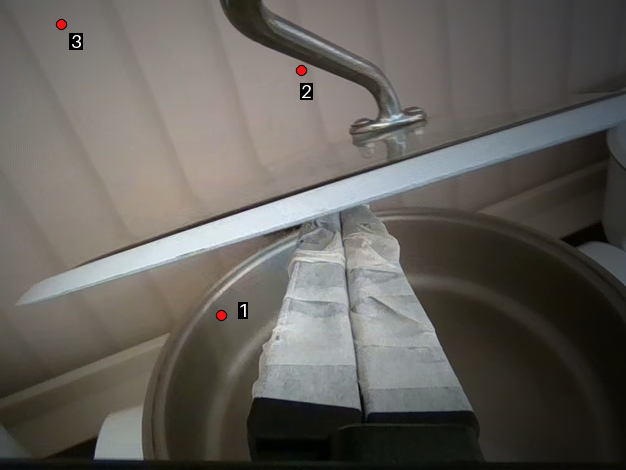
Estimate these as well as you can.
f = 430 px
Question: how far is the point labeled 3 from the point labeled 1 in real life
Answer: 26.1 cm

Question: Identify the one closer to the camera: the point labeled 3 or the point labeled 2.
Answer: The closer one is the point labeled 3.

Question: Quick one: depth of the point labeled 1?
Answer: 35.9 cm.

